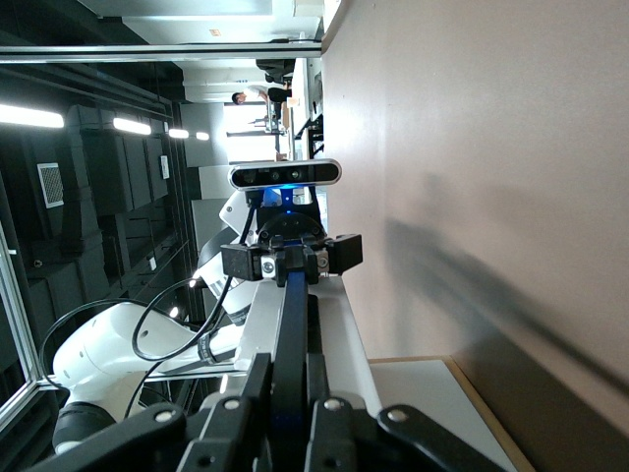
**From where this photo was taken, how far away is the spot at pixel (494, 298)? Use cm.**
That's 31 cm.

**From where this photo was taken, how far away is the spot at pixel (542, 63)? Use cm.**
That's 24 cm.

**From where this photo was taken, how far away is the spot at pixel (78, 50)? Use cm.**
That's 120 cm.

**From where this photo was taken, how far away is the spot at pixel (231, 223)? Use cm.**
That's 45 cm.

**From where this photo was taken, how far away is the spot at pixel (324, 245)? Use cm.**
That's 31 cm.

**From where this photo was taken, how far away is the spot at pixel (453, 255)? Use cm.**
That's 38 cm.

